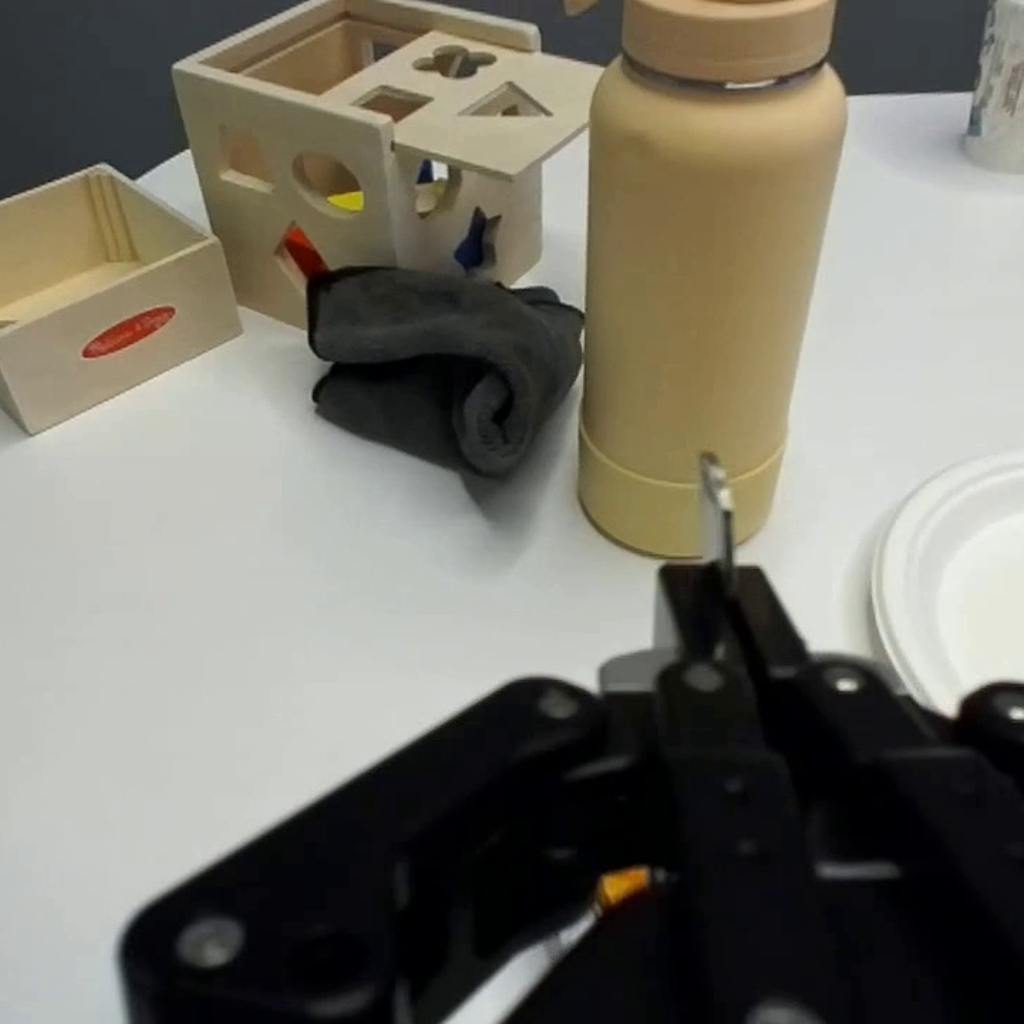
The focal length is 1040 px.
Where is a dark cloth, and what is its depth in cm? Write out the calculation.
Pixel: (455, 357)
Opposite edges: (427, 460), (452, 275)
Apparent size = sqrt((452 - 427)**2 + (460 - 275)**2) = 187 px
Physical size ~ 9.3 cm
Distance = focal length * physical size / apparent size = 1040 * 9.3 / 187 = 51.7 cm
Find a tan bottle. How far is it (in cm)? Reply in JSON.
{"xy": [720, 90], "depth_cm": 33.5}
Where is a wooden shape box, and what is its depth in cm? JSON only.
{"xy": [373, 90], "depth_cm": 53.8}
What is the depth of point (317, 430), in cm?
54.9
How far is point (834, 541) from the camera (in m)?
0.484
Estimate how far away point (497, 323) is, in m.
0.487
